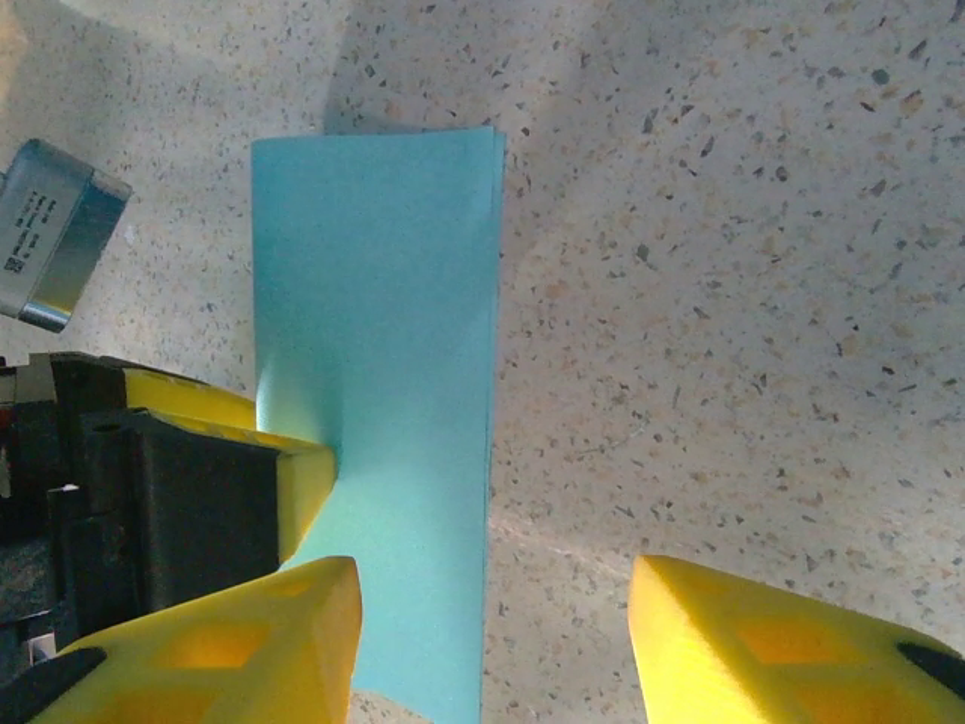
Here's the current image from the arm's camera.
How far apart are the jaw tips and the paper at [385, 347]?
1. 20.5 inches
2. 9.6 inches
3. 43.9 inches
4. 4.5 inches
4.
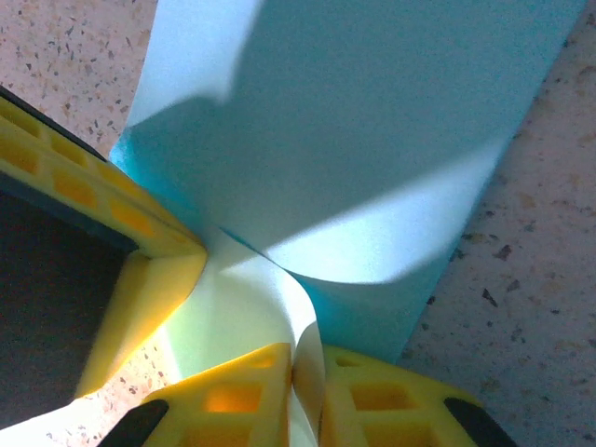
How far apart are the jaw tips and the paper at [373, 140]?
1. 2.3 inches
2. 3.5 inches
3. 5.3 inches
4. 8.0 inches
1.
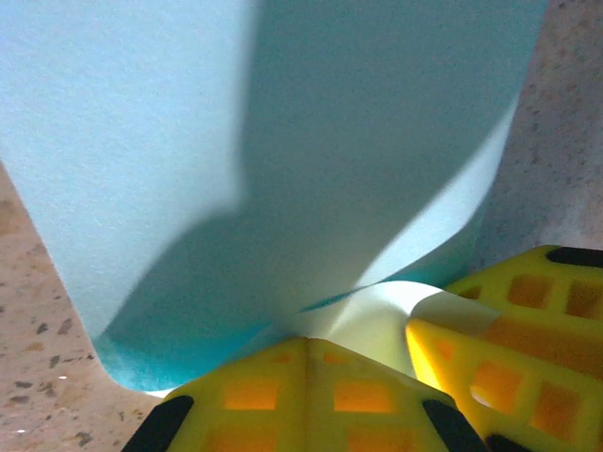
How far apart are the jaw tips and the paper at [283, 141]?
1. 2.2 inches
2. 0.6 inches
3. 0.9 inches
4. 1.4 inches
1.
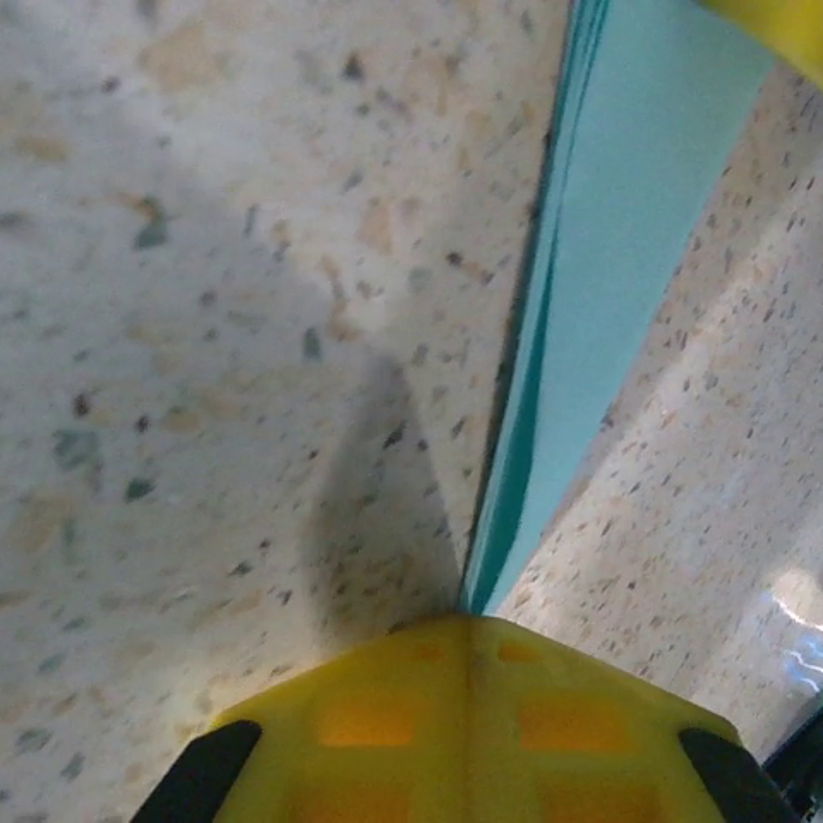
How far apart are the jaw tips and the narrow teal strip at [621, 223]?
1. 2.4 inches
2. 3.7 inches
1.
